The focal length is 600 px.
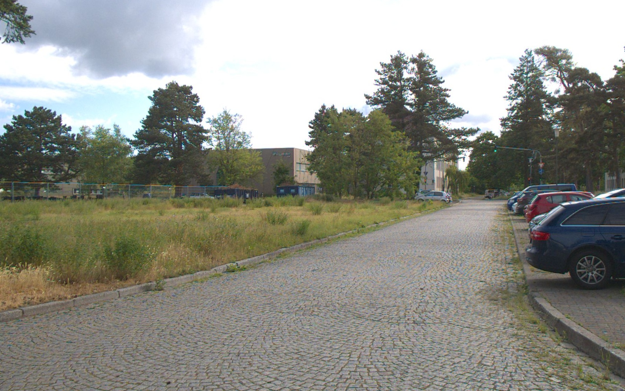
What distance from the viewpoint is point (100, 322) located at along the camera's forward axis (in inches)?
286

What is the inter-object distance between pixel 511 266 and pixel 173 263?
7.17 metres

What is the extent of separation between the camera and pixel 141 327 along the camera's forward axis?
6.93m

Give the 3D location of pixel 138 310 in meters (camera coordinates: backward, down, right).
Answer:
(-8.14, 1.47, -2.34)

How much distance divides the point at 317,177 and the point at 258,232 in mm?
52876

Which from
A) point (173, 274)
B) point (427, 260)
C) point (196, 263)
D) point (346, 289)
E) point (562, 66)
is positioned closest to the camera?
point (346, 289)

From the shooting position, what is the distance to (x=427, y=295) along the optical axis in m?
9.14

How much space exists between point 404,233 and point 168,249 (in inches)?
447

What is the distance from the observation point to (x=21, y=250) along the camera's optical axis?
11.5m

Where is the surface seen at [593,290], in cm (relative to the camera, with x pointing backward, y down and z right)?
(-957, 146, 452)

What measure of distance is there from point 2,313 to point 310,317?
3.98 metres

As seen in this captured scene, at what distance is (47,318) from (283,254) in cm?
846

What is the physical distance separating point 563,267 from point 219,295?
562cm

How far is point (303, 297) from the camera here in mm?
8827

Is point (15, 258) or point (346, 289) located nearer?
point (346, 289)

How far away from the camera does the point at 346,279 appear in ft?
35.0

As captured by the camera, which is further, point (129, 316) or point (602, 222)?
point (602, 222)

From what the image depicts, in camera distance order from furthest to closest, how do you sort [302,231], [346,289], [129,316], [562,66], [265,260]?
[562,66], [302,231], [265,260], [346,289], [129,316]

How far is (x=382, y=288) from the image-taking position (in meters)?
9.77

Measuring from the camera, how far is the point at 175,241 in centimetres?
1443

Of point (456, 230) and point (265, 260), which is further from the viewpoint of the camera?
point (456, 230)

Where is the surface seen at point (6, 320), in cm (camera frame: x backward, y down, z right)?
(-780, 153, -393)

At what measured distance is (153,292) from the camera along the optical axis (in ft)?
32.6
